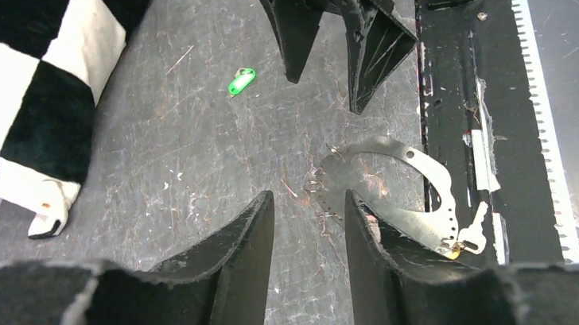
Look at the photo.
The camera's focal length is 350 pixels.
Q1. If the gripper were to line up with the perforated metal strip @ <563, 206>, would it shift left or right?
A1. Right

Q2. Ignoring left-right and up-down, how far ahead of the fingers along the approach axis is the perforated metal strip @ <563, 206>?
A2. 0.085 m

